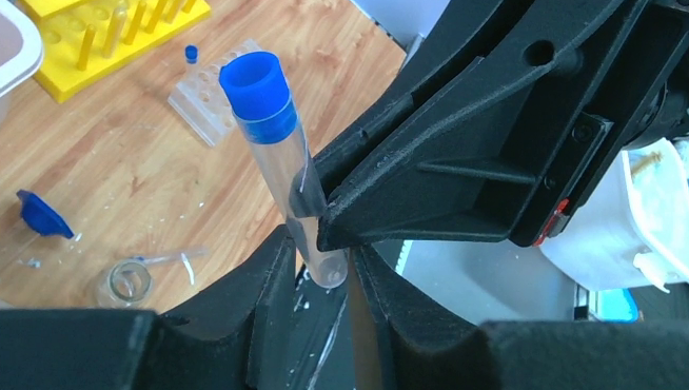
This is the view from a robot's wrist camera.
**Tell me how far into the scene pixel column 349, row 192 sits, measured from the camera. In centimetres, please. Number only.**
12.1

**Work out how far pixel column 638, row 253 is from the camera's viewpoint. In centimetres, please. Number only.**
73.9

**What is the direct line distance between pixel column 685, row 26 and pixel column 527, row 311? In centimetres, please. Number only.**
70.8

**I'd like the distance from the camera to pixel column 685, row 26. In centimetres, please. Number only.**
13.4

